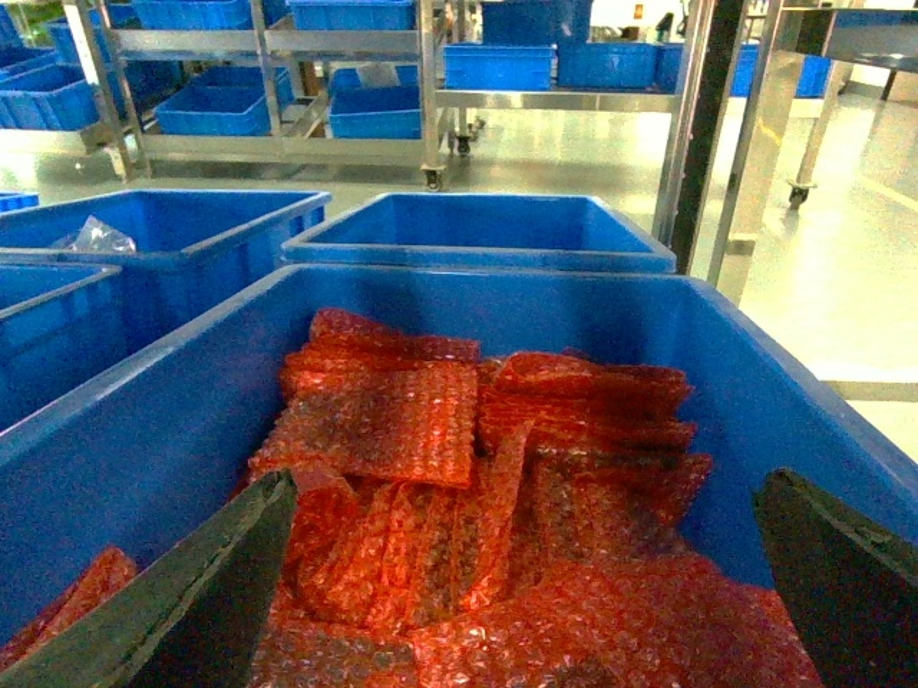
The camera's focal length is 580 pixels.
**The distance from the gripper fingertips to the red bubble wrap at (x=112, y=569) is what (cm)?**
Straight-line range from the fingertips to the red bubble wrap at (x=112, y=569): 21.9 centimeters.

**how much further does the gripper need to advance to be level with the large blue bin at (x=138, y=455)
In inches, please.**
The fingertips would come level with the large blue bin at (x=138, y=455) after a forward move of 5.4 inches.

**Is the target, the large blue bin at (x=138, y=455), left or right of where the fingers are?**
The large blue bin at (x=138, y=455) is positioned to the gripper's left.

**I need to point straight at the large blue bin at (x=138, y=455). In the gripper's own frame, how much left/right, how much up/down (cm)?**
In the gripper's frame, pointing the fingers straight at the large blue bin at (x=138, y=455) calls for a shift of 17.1 centimeters to the left and 11.0 centimeters down.

